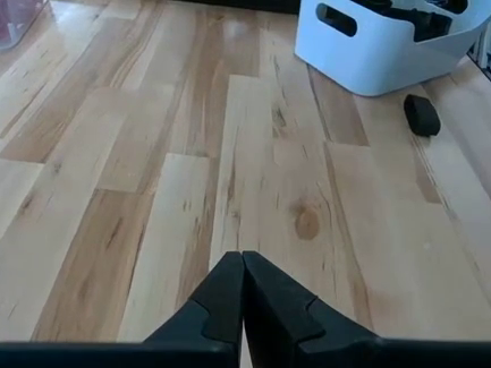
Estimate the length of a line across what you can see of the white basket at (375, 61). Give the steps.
Real size ≈ 19.6 cm
Edge pixels: (295, 47), (470, 47)
Apparent size = 470 - 295 = 175 px
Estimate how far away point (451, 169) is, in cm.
31.5
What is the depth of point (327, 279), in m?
0.229
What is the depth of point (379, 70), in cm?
36.3
